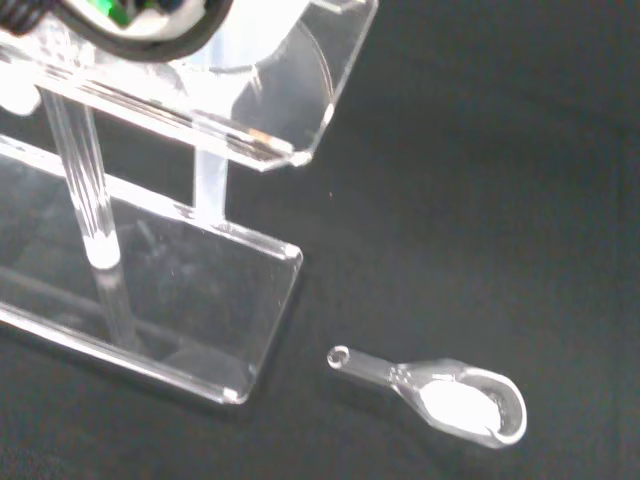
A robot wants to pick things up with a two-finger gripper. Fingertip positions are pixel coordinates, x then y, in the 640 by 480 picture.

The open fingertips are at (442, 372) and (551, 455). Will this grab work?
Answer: No

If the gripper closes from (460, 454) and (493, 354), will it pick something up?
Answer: Yes

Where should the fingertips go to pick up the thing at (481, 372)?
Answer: [[457, 445], [483, 357]]

